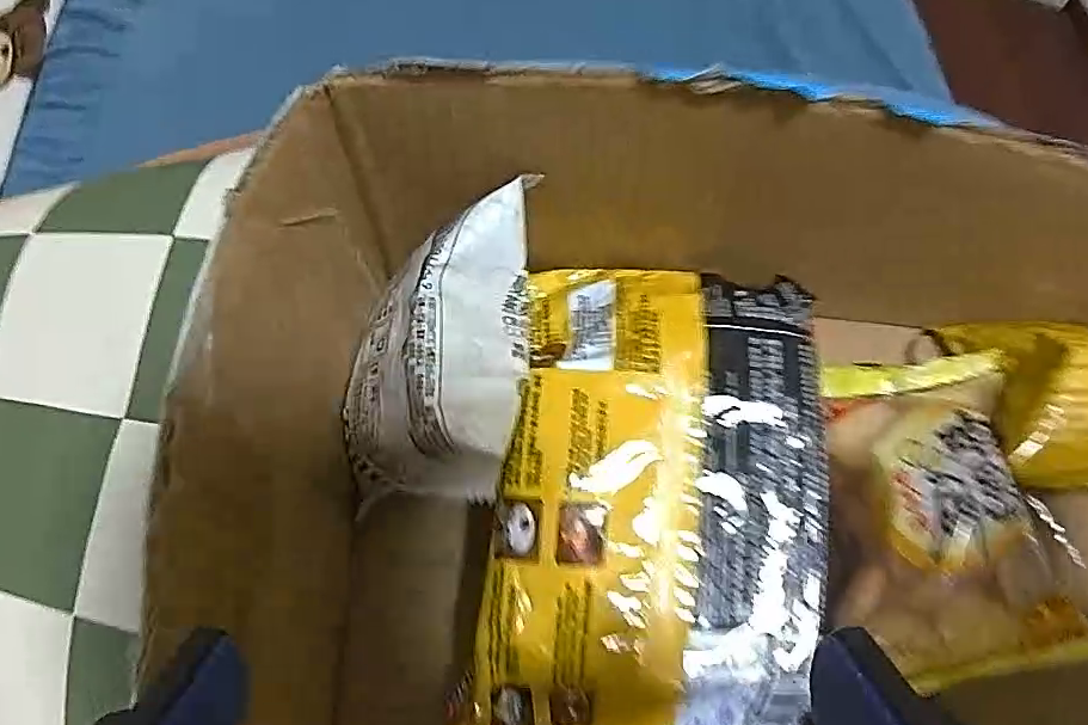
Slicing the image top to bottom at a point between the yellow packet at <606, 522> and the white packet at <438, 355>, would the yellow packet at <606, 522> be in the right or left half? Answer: right
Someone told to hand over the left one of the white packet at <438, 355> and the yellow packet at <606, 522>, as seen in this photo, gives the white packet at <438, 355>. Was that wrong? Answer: no
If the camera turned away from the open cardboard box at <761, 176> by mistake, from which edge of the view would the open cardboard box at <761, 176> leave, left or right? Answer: right
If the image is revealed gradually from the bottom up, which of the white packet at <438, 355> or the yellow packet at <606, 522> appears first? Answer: the yellow packet
